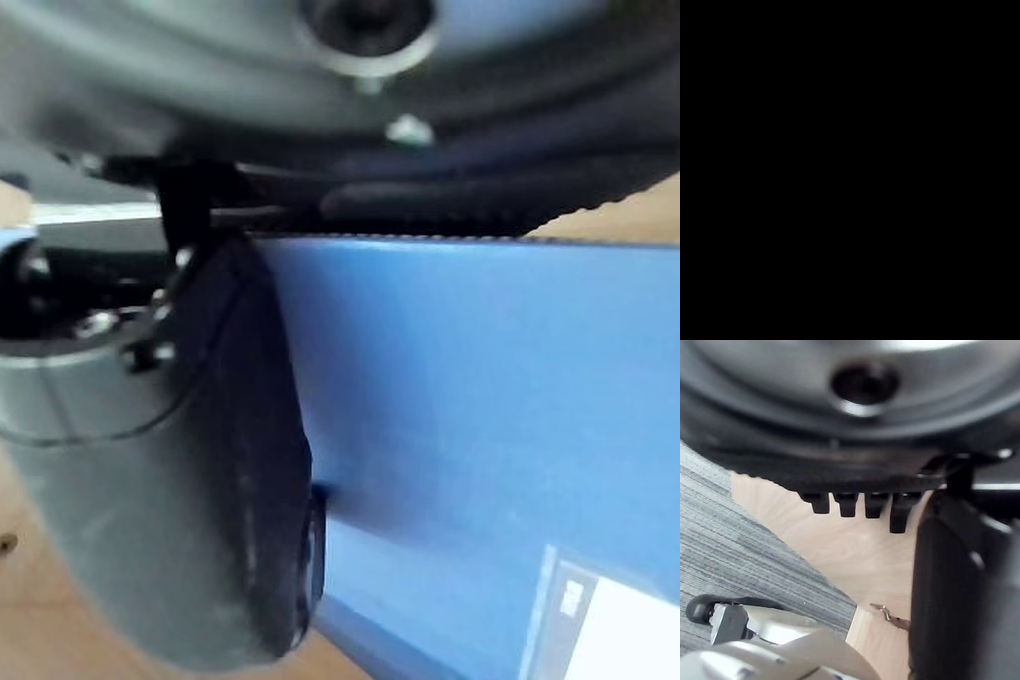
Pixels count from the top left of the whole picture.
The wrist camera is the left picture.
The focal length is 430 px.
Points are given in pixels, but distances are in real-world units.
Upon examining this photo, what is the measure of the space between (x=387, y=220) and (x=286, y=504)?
4.8cm

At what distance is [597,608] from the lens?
0.08m

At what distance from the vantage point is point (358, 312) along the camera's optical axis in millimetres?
65

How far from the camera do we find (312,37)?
0.04 metres

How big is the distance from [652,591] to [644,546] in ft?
0.04

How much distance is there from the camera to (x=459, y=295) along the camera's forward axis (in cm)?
5.5

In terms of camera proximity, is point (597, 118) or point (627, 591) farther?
point (627, 591)

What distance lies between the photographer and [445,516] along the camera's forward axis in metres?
0.08

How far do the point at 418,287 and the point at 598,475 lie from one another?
3.7cm

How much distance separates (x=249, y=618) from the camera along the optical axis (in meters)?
0.06

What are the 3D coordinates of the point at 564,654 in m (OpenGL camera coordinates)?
(0.048, -0.067, -0.089)

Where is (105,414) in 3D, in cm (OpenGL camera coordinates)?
(-2.4, -0.8, -4.5)

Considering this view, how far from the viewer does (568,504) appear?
0.07 metres

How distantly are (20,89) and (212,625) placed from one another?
0.228 feet

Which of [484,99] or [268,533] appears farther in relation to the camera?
[268,533]

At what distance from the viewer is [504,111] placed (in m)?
0.04
